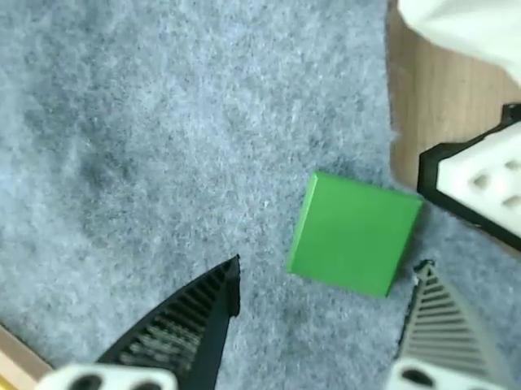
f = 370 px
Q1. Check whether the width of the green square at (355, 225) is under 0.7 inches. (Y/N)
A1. N

